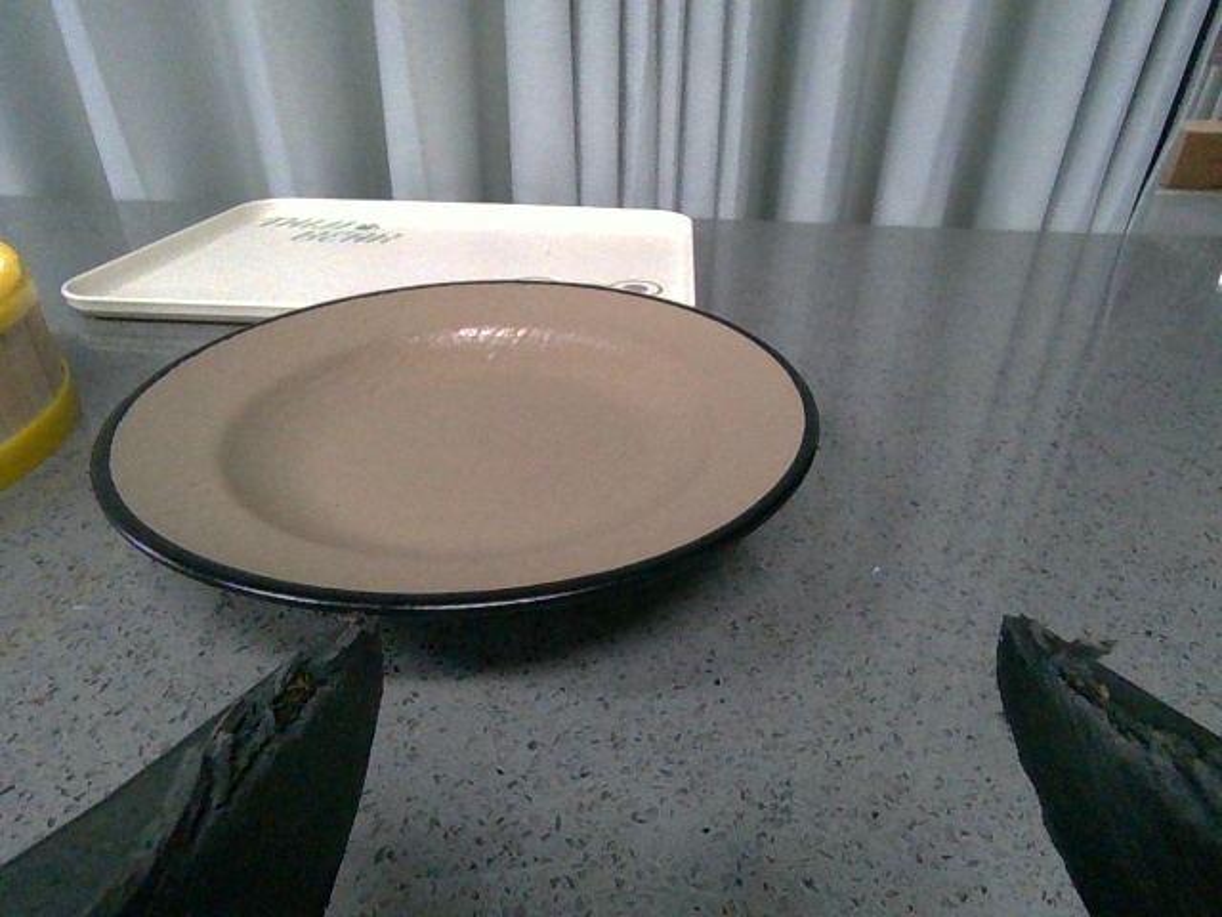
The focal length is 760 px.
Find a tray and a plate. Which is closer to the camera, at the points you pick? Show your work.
Tray: pixel (382, 258), depth ≈ 56.2 cm
Plate: pixel (459, 449), depth ≈ 28.4 cm
Compare the depths: 28.4 < 56.2
Closer: plate
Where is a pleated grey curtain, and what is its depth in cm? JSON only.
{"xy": [764, 96], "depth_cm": 64.1}
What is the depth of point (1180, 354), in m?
0.429
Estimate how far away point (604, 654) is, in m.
0.216
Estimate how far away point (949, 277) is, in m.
0.558
